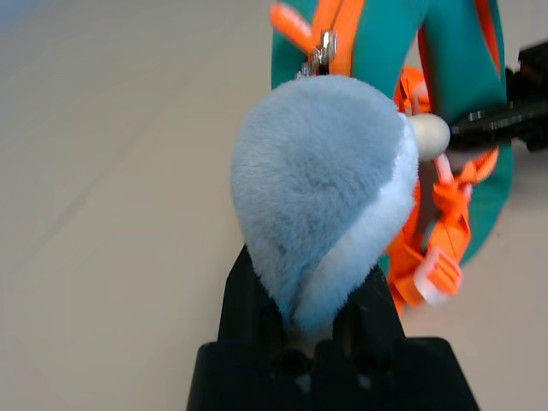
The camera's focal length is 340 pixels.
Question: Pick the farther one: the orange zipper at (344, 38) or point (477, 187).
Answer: point (477, 187)

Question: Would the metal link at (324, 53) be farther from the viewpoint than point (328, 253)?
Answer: yep

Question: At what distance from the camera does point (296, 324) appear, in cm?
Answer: 8.3 centimeters

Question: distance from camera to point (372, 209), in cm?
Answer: 8.2 centimeters

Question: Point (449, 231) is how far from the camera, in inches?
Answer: 9.7 inches

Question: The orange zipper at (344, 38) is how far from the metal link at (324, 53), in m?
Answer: 0.012 meters

